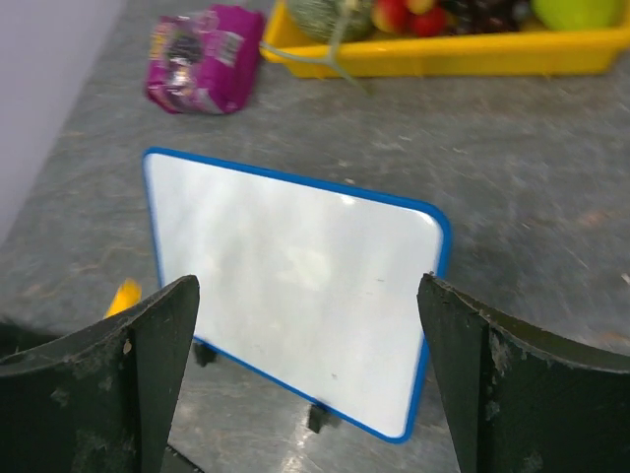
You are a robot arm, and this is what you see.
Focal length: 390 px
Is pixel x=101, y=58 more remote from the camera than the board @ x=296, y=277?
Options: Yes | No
Yes
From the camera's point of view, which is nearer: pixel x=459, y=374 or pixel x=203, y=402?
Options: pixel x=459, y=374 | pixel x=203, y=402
pixel x=459, y=374
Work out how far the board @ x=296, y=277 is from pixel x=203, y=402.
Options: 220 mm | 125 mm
220 mm
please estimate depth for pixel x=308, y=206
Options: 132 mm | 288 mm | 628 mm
288 mm
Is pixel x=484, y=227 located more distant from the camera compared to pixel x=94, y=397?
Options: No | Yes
Yes
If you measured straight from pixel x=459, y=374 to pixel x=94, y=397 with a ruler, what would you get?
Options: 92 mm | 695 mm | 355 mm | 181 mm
92 mm
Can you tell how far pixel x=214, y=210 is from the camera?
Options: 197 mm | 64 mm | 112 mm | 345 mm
345 mm
